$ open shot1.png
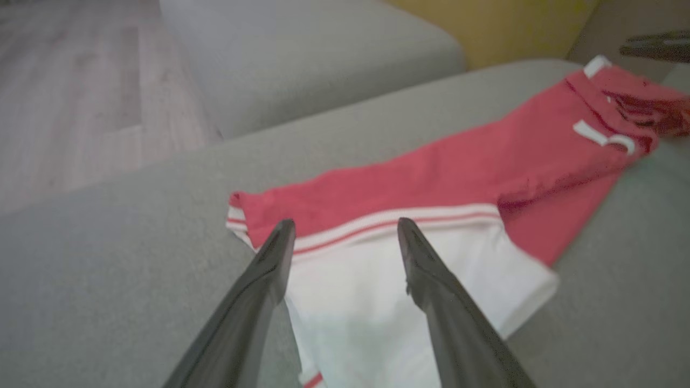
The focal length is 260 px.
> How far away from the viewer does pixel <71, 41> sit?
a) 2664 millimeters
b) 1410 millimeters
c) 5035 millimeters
b)
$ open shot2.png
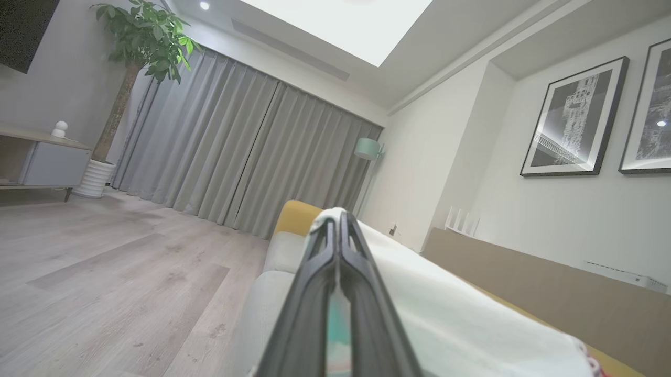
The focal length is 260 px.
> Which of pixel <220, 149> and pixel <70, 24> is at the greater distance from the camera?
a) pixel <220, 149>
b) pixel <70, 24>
a)
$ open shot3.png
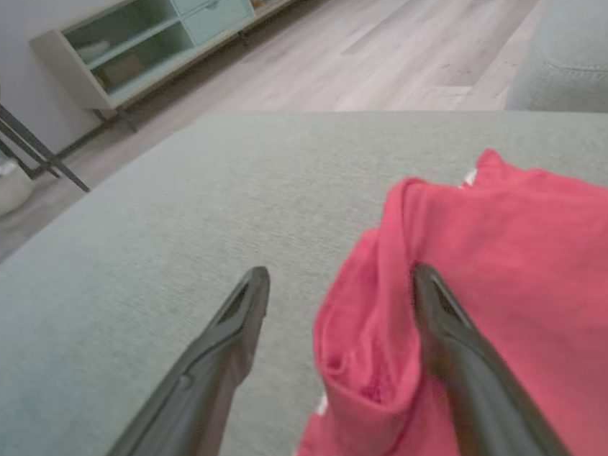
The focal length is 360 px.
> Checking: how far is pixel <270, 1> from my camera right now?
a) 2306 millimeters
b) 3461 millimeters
a)
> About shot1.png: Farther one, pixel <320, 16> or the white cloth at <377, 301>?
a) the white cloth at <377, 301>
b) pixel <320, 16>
b)
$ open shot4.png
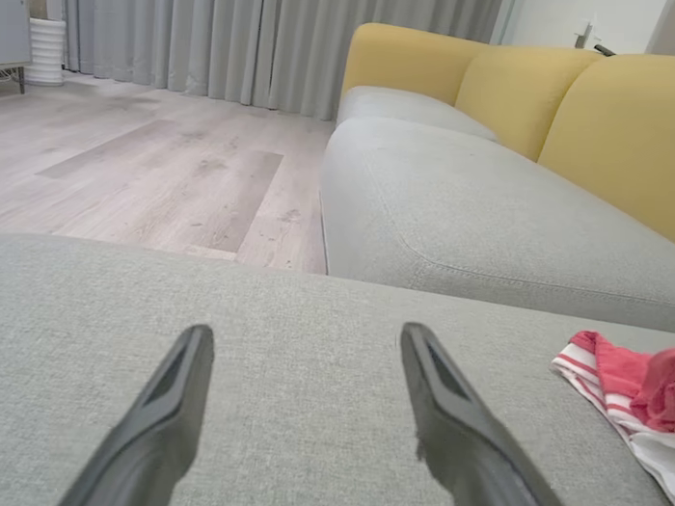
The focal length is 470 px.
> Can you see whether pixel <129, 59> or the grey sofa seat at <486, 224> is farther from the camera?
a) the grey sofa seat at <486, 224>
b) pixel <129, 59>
b)
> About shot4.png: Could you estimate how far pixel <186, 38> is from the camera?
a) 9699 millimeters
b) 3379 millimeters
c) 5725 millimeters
b)
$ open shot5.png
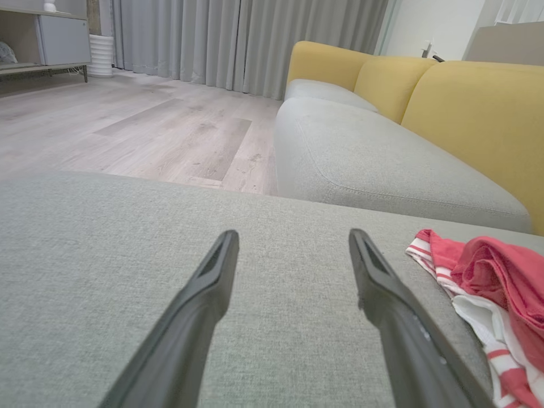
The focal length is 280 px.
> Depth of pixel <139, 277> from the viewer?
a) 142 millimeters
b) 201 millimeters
b)
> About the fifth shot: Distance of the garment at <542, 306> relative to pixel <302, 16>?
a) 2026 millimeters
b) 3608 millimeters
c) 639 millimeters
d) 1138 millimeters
b)
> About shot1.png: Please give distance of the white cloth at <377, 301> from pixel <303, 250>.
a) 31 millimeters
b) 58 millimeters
b)
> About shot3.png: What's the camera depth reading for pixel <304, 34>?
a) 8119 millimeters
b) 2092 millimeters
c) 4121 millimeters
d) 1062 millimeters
b)
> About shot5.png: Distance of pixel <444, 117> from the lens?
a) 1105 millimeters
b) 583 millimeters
a)
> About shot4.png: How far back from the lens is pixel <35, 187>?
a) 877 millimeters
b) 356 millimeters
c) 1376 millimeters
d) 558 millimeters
c)
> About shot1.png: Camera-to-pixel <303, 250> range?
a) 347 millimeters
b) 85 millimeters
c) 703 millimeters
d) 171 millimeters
d)
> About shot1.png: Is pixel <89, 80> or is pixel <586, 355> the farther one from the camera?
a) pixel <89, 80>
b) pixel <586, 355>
a)
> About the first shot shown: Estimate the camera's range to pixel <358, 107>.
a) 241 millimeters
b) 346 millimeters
b)
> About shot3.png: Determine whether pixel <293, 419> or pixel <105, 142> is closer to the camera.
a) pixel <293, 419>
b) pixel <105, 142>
a)
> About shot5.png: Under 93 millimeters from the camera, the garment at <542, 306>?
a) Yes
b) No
b)
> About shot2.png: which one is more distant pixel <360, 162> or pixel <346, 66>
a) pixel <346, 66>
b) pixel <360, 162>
b)
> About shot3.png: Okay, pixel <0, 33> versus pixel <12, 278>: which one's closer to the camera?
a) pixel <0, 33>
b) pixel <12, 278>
b)
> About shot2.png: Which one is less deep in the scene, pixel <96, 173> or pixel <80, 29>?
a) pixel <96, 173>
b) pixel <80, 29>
b)
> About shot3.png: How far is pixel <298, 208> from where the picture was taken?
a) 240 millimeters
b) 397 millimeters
a)
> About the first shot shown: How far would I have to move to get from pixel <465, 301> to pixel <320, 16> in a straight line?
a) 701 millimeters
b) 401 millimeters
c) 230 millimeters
a)
